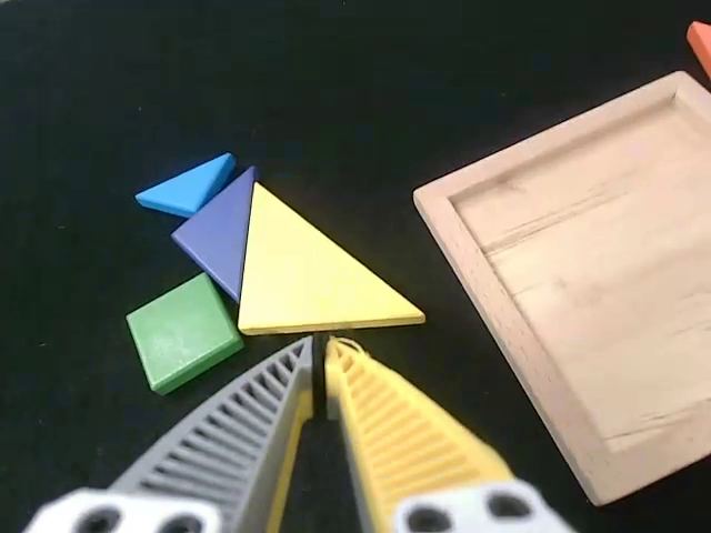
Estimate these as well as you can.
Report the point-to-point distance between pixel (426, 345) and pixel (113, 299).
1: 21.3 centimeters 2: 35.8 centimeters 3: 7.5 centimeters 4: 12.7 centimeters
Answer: 4
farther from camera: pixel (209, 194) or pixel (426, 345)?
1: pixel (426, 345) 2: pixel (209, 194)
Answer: 2
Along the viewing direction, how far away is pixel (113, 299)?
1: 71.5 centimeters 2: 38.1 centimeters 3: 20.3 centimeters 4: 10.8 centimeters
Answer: 3
